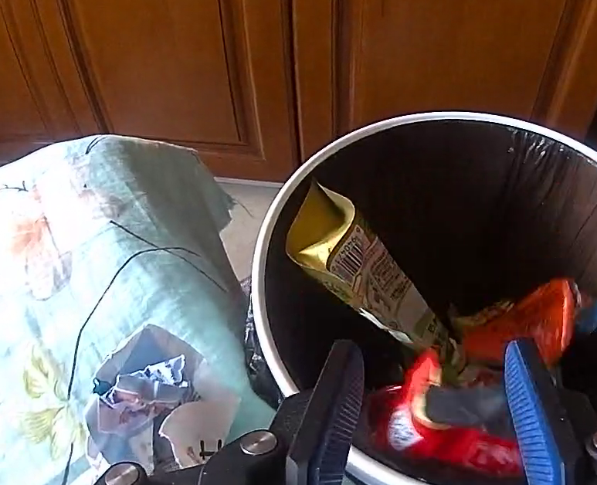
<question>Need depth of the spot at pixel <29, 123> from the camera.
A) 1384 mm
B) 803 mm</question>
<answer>B)</answer>
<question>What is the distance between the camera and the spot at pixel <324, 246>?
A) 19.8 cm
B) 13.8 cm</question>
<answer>A)</answer>
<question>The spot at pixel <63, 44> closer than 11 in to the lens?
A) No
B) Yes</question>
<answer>A)</answer>
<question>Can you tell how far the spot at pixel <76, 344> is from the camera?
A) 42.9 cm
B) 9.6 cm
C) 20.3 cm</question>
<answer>C)</answer>
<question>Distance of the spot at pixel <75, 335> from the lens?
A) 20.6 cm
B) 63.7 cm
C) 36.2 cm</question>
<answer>A)</answer>
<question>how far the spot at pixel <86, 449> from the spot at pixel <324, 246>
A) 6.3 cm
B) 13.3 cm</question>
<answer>B)</answer>
